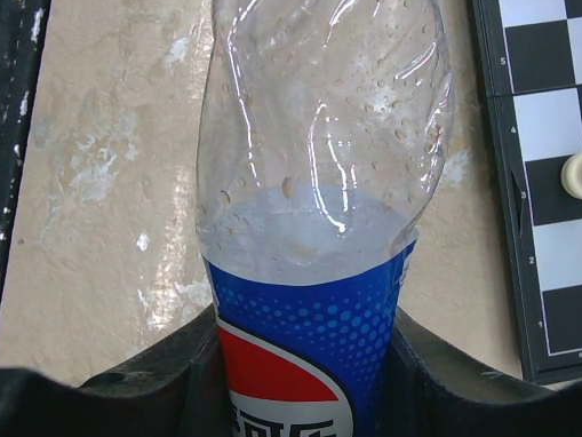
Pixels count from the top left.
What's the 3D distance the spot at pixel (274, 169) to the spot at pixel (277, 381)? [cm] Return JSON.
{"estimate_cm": 3.7}
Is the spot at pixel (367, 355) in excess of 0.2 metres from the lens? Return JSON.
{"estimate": false}
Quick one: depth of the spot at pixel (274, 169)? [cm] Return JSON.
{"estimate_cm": 8.3}
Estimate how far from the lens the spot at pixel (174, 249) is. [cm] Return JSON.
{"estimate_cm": 25.3}
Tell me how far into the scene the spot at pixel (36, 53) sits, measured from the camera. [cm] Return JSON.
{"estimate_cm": 25.3}
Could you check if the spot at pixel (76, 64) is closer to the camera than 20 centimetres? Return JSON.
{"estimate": false}
